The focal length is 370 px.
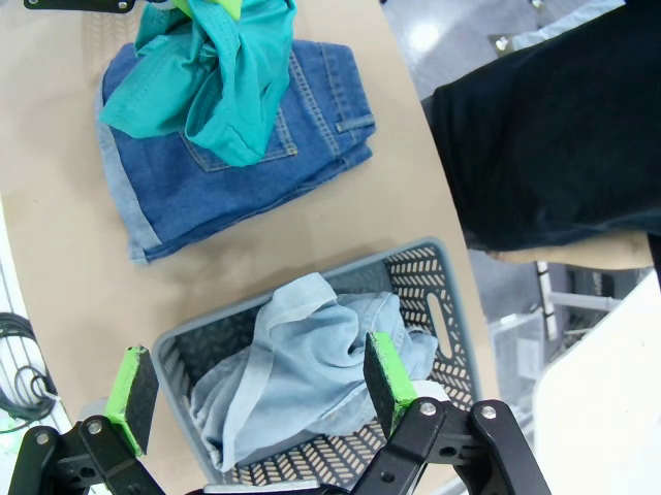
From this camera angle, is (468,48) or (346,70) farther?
(468,48)

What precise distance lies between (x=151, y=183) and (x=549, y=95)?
0.50m

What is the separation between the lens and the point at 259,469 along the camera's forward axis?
38.5 cm

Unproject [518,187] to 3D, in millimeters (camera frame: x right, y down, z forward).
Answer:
(269, -97, 481)

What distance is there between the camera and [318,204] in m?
0.47

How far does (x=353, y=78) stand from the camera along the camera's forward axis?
45.0 centimetres

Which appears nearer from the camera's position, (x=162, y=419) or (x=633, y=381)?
(x=162, y=419)

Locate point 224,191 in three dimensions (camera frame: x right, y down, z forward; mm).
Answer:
(-115, -68, 387)

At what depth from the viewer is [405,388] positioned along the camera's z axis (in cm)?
11.1

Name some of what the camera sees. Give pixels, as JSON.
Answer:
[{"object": "pale denim", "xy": [301, 372]}]

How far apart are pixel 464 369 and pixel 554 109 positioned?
348mm

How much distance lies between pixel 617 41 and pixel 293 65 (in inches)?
15.73

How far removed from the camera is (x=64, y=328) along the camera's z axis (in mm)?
366

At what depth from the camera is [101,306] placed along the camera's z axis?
1.258 feet

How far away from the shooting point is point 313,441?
420 mm

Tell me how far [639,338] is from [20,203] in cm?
131.3

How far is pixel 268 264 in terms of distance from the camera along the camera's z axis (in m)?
0.45

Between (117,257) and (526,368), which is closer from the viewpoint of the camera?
(117,257)
